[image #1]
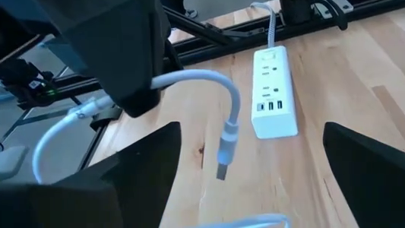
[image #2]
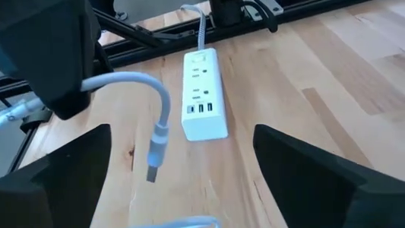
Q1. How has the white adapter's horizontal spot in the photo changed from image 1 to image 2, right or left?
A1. Left.

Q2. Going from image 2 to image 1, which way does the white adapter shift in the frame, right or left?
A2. Right.

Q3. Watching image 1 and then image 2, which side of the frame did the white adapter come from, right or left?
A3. Right.

